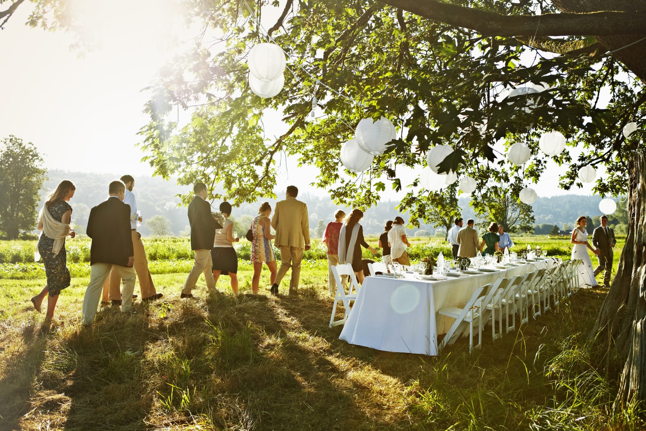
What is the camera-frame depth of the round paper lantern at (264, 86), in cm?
453.9
